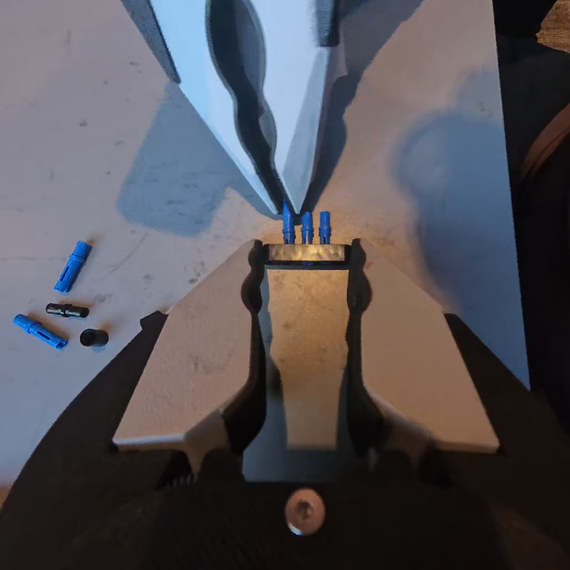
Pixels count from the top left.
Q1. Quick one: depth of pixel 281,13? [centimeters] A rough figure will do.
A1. About 10 cm.

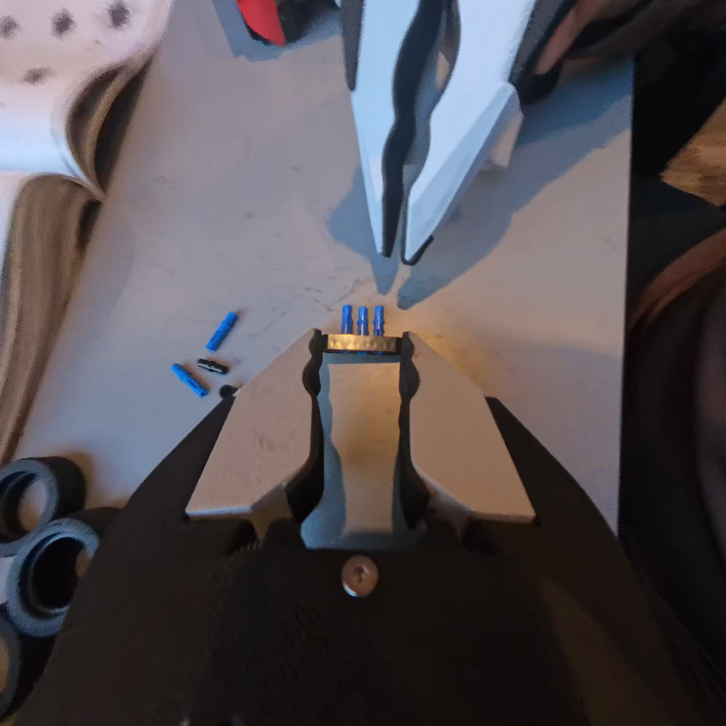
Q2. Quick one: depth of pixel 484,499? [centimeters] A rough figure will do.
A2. About 7 cm.

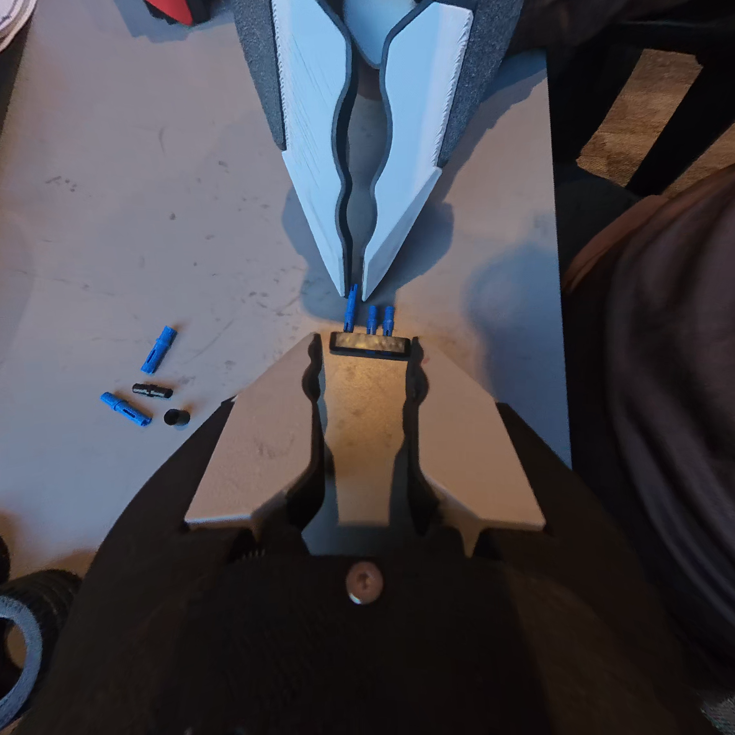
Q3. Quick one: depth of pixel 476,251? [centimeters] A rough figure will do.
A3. About 17 cm.

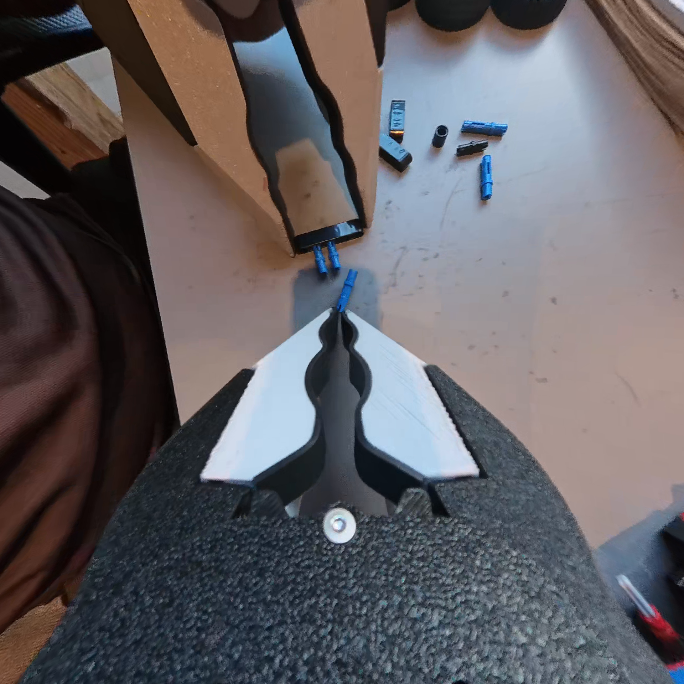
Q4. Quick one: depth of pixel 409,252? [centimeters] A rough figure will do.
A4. About 16 cm.

